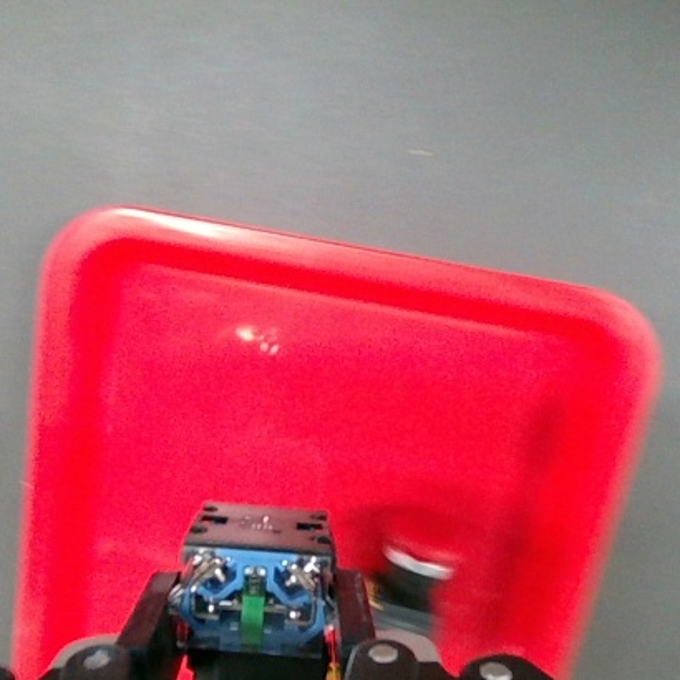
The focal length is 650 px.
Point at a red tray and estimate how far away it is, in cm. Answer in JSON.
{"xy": [453, 405], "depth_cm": 30.7}
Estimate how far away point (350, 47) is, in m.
0.273
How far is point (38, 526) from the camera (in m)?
0.303
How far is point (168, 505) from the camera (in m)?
0.325
